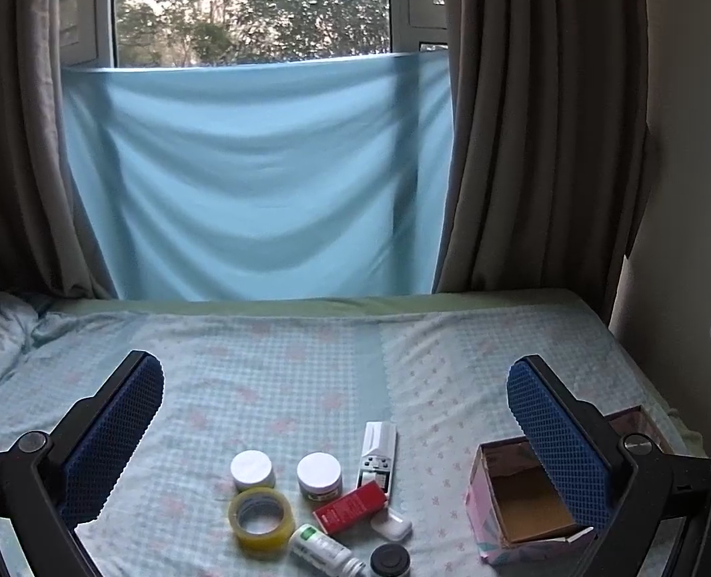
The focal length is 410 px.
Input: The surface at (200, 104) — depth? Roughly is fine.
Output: 103 centimeters.
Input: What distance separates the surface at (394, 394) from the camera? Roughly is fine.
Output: Roughly 80 centimeters.
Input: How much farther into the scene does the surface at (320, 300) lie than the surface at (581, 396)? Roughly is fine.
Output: Just about 34 centimeters.
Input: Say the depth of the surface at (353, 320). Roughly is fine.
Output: Depth: 99 centimeters.
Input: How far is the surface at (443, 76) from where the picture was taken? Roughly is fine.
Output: The camera is 102 centimeters from the surface at (443, 76).
